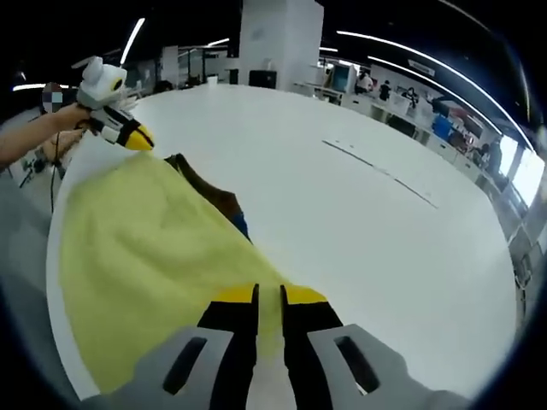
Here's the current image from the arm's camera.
depth to the spot at pixel (296, 118)	503 millimetres.
depth at the spot at pixel (232, 170)	259 millimetres.
Euclidean the spot at pixel (232, 170)–the spot at pixel (260, 197)	74 millimetres.
point-to-point distance the spot at pixel (144, 84)–the spot at pixel (403, 202)	6899 millimetres.
the spot at pixel (188, 320) z-depth	98 millimetres.
Euclidean distance the spot at pixel (296, 118) to the spot at pixel (224, 144)	286 millimetres.
depth of the spot at pixel (224, 144)	325 millimetres.
